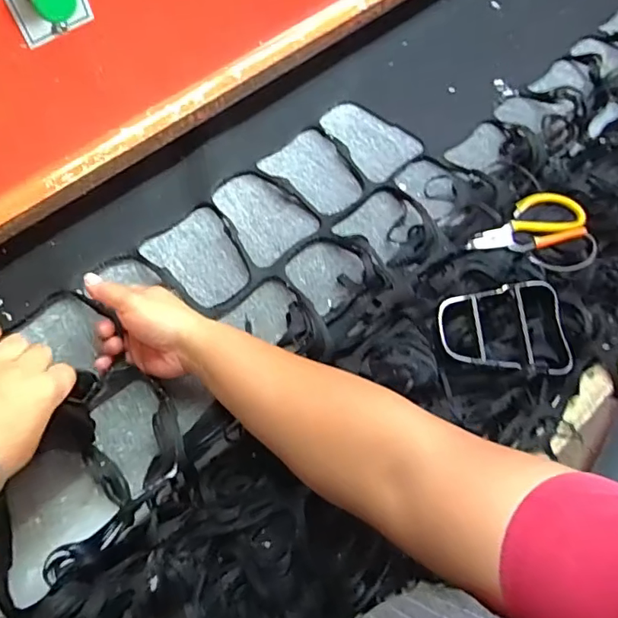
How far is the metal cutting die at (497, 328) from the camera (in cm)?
53.9
